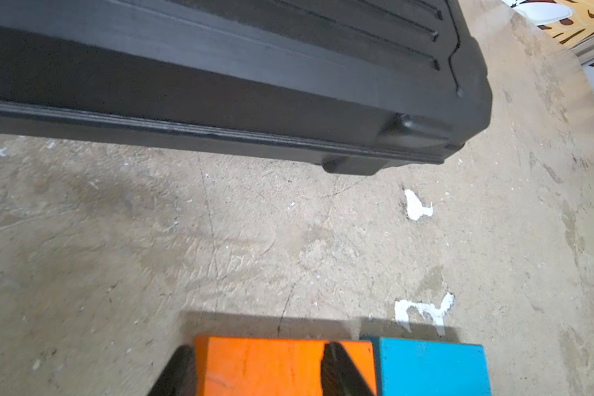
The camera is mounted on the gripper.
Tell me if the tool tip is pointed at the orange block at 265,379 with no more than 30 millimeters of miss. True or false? False
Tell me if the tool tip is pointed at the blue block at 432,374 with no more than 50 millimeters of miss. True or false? False
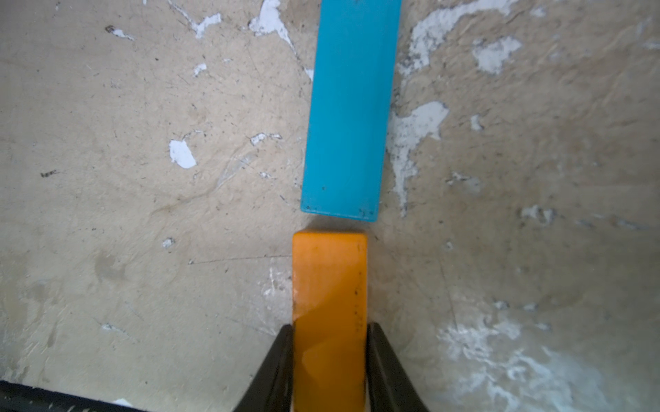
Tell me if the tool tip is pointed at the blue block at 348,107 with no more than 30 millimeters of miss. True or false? False
